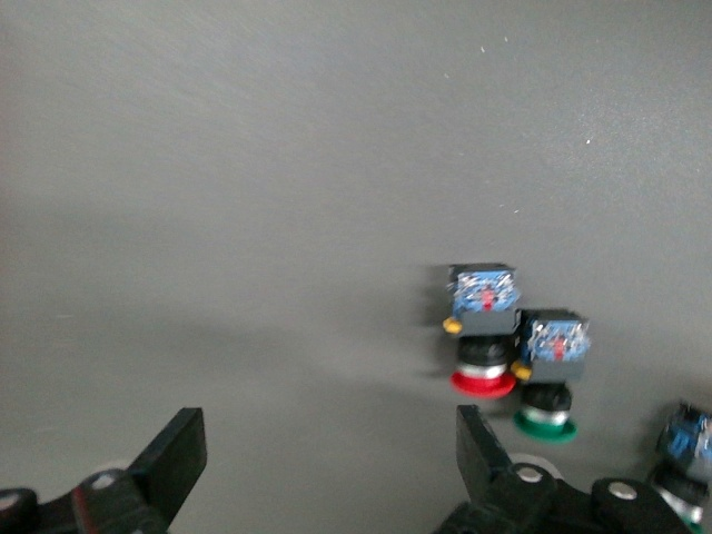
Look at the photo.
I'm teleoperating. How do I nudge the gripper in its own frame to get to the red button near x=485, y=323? right 8.3 cm, up 2.5 cm, forward 8.7 cm
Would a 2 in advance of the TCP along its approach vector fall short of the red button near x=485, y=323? yes
